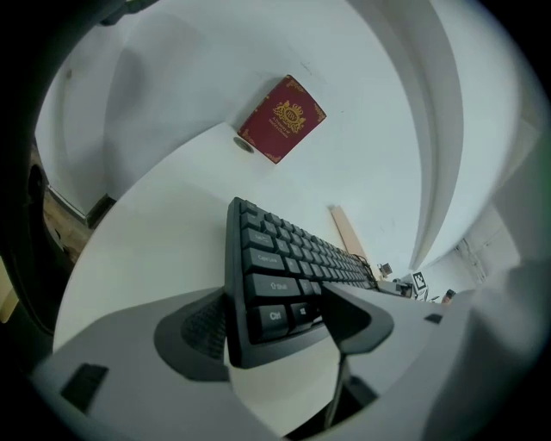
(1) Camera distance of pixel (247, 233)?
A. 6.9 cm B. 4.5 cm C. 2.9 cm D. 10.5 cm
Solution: D
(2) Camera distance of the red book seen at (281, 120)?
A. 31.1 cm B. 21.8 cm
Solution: A
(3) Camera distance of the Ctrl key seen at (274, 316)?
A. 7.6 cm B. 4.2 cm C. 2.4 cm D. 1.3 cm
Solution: A
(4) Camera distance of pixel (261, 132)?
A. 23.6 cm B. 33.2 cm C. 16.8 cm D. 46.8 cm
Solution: B
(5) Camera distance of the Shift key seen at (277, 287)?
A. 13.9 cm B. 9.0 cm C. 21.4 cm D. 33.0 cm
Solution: B
